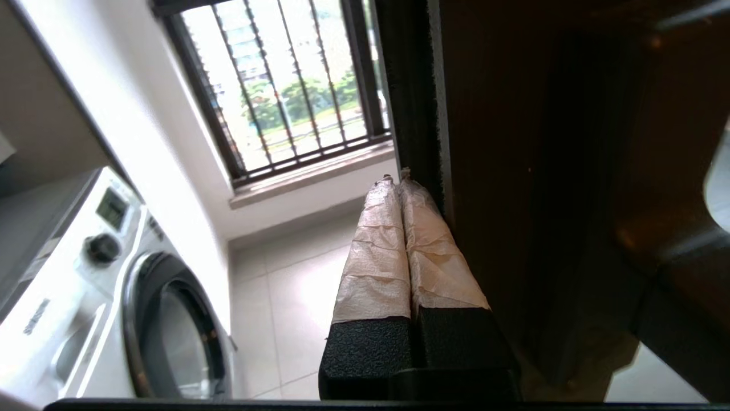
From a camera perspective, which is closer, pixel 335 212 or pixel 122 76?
pixel 122 76

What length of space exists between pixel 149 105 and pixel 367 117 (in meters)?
0.955

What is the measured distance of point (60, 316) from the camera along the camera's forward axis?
1.817 feet

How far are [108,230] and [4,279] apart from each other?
21.7 centimetres

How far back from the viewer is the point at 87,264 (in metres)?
0.664

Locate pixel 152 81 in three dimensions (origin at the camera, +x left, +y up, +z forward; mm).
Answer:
(815, 488, 1393)

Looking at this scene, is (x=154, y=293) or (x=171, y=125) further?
(x=171, y=125)

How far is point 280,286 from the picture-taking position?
1.654 meters

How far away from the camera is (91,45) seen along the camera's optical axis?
105.6cm

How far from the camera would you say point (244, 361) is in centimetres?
138.2

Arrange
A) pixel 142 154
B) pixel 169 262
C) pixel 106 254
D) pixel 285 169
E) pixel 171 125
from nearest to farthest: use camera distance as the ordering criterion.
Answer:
pixel 106 254 < pixel 169 262 < pixel 142 154 < pixel 171 125 < pixel 285 169

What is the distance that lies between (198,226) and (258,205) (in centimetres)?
32.3

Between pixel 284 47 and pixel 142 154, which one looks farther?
pixel 284 47

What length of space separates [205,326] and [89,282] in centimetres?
42.9

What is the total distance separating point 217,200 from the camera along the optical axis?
1708mm

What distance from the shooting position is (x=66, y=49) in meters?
0.898

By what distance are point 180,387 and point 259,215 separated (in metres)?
1.082

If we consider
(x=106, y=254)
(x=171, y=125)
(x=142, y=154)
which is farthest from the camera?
(x=171, y=125)

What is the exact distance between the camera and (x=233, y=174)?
71.93 inches

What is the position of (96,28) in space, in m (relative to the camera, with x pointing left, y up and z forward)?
(0.856, 0.574, 1.155)

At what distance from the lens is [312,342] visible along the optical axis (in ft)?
4.577

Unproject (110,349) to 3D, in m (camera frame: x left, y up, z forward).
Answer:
(0.434, -0.237, 0.618)

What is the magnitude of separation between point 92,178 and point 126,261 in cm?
24.8
